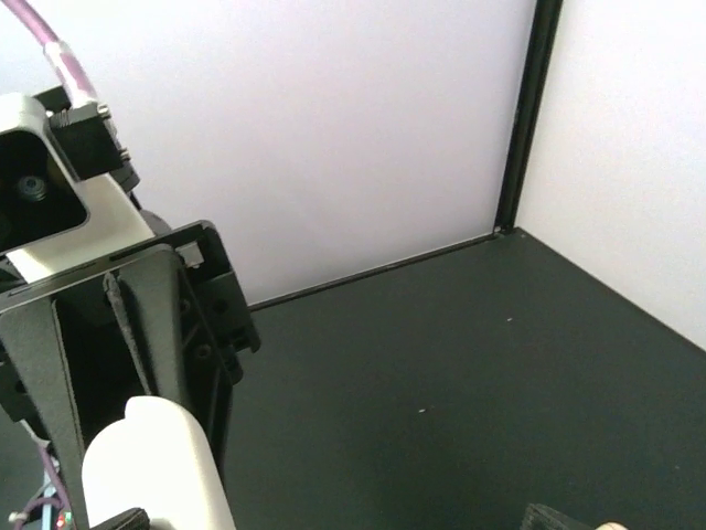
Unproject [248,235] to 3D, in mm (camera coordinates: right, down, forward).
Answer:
(-167, -47, 754)

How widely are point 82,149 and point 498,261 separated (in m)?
0.787

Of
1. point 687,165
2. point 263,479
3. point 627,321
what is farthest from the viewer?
point 627,321

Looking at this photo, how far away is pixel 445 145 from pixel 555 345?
373 millimetres

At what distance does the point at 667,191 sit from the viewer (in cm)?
68.0

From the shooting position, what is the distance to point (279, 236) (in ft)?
2.559

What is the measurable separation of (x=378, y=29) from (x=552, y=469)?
1.981 feet

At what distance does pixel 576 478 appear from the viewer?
527 millimetres

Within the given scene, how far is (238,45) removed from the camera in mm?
605

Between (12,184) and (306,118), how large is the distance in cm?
58.7

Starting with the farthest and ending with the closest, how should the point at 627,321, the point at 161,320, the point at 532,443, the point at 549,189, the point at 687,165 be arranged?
1. the point at 549,189
2. the point at 627,321
3. the point at 687,165
4. the point at 532,443
5. the point at 161,320

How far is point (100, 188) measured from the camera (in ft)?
0.558

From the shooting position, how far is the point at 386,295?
30.79 inches

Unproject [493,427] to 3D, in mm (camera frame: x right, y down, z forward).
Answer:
(167, 194, 579)

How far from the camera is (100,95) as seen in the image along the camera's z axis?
1.854 ft

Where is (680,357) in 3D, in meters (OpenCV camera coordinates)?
(0.445, 0.126, 0.673)

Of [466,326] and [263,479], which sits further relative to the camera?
[466,326]

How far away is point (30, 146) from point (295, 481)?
1.541 feet

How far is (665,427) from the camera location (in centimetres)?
58.0

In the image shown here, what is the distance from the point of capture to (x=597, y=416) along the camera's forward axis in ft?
1.944

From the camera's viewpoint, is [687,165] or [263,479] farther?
[687,165]

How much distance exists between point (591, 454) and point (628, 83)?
0.505 metres

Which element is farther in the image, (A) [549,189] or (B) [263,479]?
(A) [549,189]
